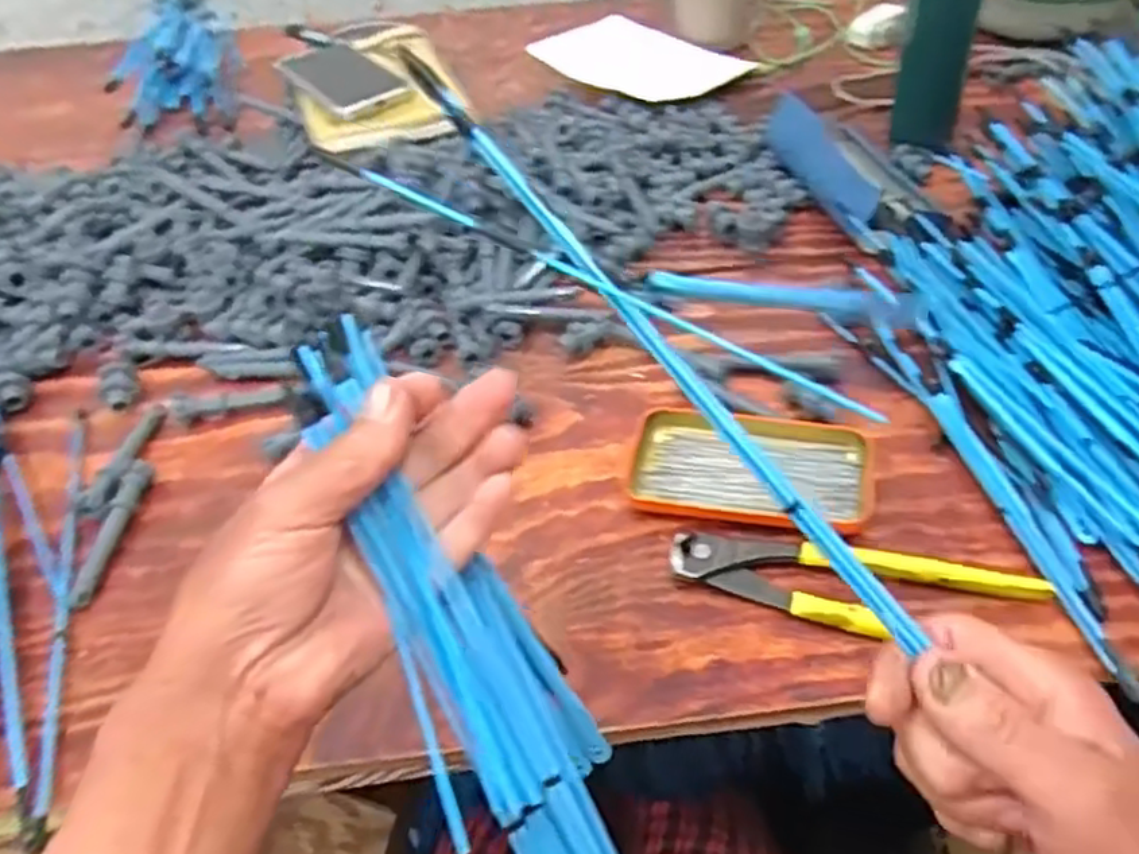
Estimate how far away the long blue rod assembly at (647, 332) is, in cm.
30.6
